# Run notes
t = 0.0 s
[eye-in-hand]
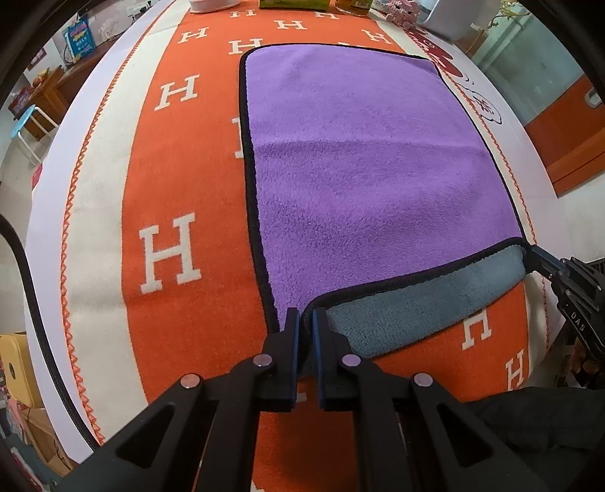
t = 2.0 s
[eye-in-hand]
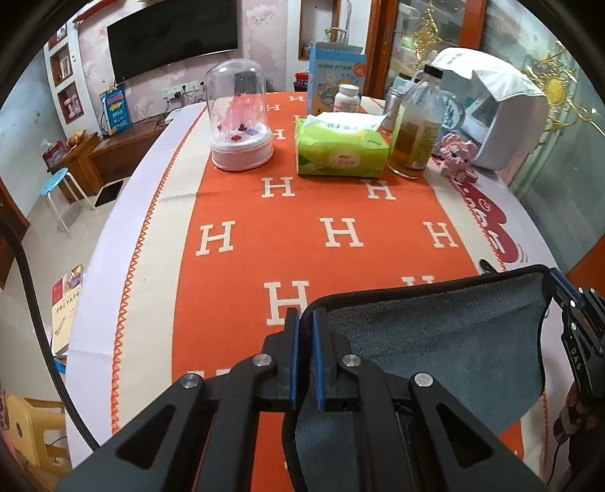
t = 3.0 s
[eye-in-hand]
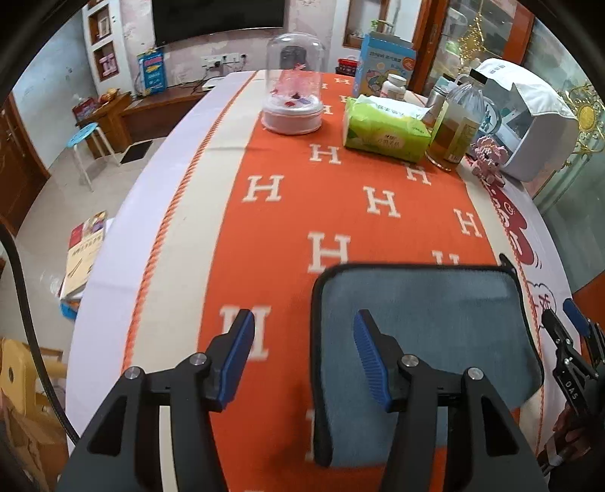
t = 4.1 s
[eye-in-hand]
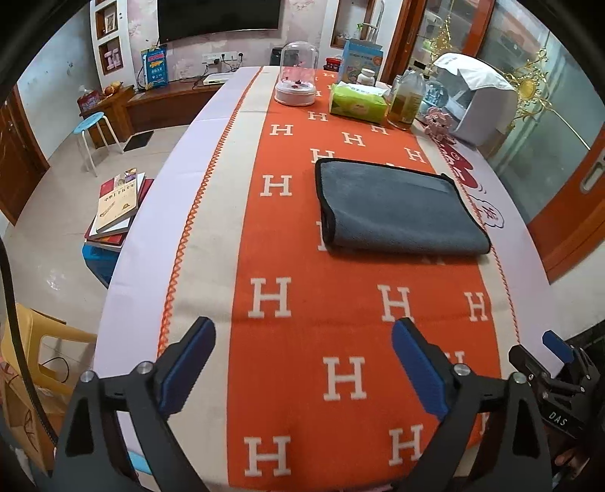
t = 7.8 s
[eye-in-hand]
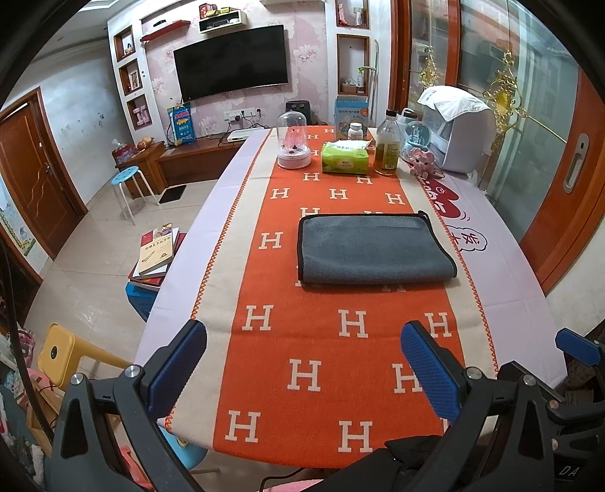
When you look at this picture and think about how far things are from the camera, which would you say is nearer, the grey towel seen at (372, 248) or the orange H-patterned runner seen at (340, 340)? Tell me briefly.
That's the orange H-patterned runner.
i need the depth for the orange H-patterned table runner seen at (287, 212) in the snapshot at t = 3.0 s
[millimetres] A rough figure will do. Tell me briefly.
Around 262 millimeters.
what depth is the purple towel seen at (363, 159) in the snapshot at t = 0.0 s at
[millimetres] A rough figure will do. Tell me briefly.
Close to 167 millimeters.
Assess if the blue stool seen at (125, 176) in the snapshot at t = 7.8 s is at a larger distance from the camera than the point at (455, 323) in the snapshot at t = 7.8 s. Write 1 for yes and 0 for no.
1
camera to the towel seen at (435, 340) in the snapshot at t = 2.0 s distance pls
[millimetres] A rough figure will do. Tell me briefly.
I'd estimate 173 millimeters.
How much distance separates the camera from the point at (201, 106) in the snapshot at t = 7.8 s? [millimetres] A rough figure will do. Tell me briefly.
It's roughly 1918 millimeters from the lens.
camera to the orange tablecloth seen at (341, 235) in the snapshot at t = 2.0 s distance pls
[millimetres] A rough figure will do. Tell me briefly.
Close to 276 millimeters.
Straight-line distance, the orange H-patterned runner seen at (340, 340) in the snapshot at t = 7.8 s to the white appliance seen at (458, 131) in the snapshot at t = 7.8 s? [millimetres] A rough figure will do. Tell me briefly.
The distance is about 724 millimeters.
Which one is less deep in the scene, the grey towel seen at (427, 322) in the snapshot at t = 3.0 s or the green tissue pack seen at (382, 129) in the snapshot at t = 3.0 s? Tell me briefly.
The grey towel, I think.
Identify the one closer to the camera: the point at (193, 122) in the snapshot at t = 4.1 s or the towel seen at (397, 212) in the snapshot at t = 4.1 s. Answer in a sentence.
The towel seen at (397, 212) in the snapshot at t = 4.1 s sits closer.
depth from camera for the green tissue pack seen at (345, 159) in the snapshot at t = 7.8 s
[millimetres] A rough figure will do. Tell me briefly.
Estimated at 613 millimeters.
